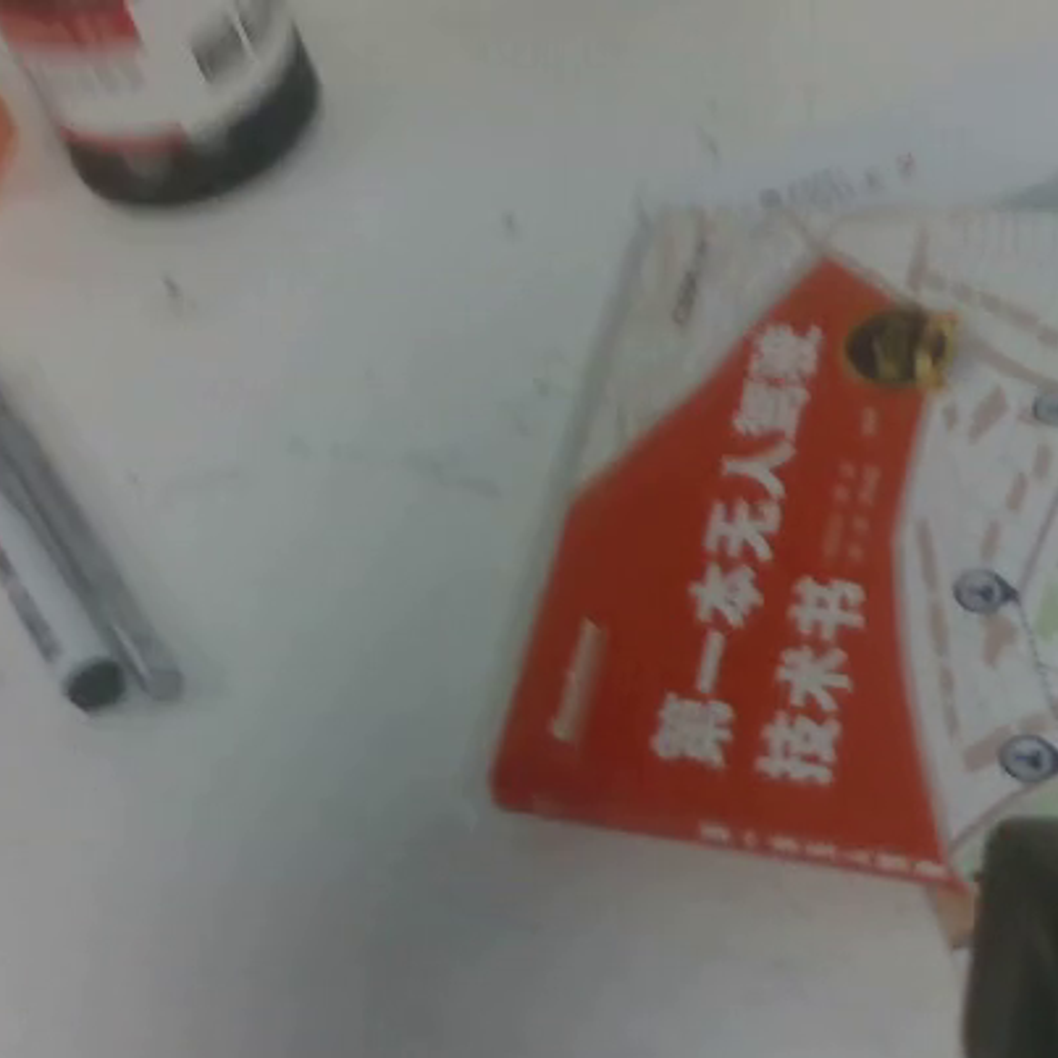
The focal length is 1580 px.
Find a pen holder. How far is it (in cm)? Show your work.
Pixel: (164, 90)
Opposite edges: (43, 103), (316, 103)
Apparent size = 316 − 43 = 273 px
Real size ≈ 8.5 cm
Depth = focal length × real size / apparent size = 1580 × 8.5 / 273 = 49.2 cm
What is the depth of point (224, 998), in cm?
36.4
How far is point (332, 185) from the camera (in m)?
0.504
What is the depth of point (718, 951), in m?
0.345
